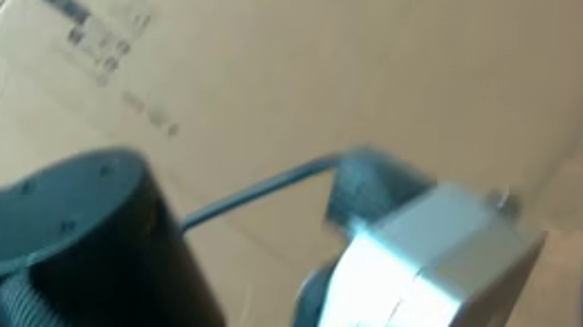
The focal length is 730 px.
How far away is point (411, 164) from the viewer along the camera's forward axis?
93.0 centimetres

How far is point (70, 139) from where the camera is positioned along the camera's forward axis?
2.823 ft

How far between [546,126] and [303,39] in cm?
34.2

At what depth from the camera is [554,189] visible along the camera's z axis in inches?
36.62

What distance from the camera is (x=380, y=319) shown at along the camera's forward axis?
0.128 meters

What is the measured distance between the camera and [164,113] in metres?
0.877

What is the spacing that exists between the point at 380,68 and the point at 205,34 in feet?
0.718

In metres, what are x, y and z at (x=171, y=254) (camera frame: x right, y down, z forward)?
(-0.032, 0.024, 0.192)

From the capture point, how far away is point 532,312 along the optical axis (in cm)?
79.7

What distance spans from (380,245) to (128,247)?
77 mm

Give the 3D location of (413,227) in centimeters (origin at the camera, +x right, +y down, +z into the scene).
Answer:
(2.2, 1.2, 13.4)

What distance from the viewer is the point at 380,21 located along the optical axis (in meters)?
0.919

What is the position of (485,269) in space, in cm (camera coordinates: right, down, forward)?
(3.5, 1.9, 13.1)

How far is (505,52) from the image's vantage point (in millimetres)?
951

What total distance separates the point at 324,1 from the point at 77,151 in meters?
0.346

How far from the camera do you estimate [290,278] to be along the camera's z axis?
0.924 meters

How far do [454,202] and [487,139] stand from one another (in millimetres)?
840

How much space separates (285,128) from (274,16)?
0.441 feet
